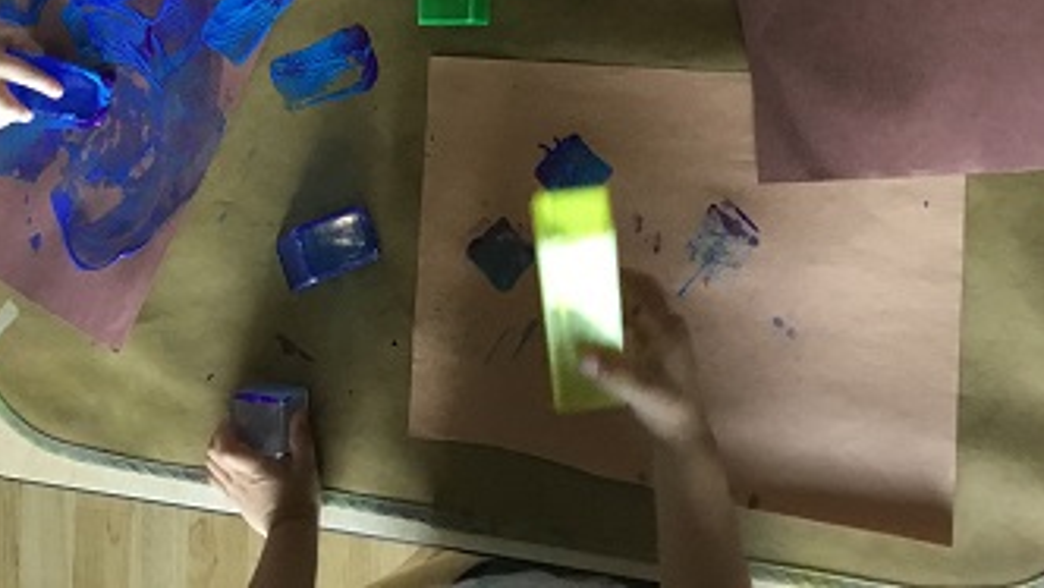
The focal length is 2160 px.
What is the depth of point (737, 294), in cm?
110.6
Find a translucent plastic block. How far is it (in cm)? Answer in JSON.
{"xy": [577, 287], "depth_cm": 109.4}
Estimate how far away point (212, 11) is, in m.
1.191
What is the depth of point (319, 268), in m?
1.164
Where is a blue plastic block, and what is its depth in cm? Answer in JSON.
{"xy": [328, 249], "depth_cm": 116.3}
